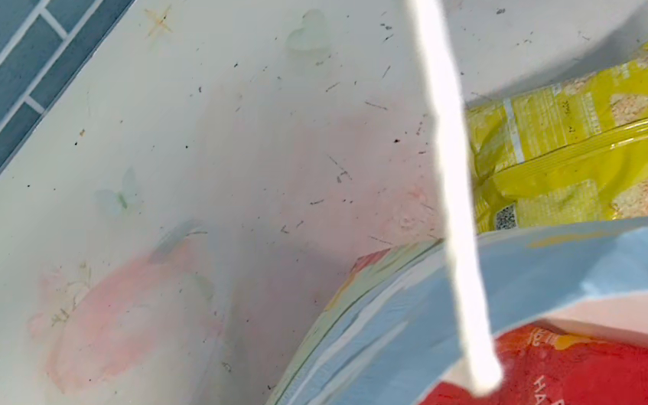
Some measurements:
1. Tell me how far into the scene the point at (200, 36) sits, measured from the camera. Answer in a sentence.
Looking through the camera, the point at (200, 36) is about 0.472 m away.
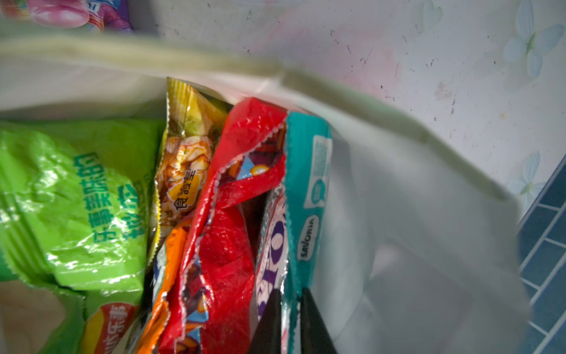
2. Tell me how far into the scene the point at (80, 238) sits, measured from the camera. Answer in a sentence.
Looking through the camera, the point at (80, 238) is about 0.103 m away.
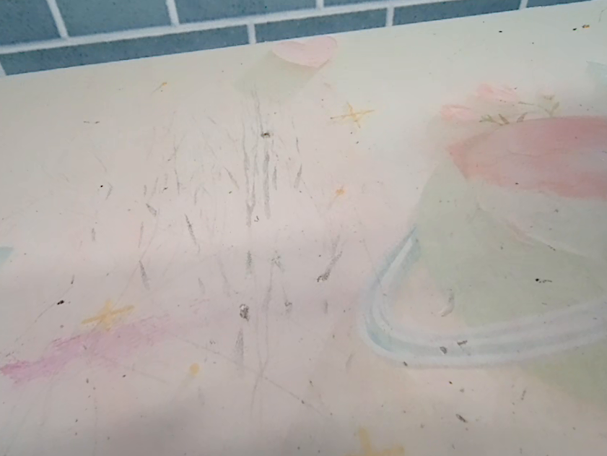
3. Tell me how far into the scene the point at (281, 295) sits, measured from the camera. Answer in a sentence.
Looking through the camera, the point at (281, 295) is about 0.235 m away.
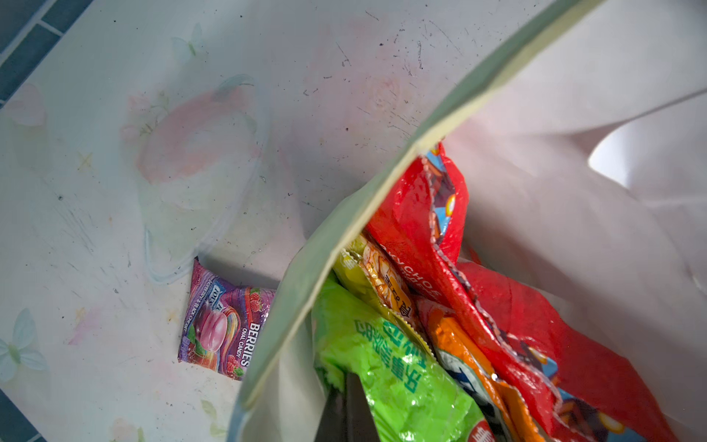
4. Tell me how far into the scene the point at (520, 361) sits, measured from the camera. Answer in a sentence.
Looking through the camera, the point at (520, 361) is about 0.114 m away.
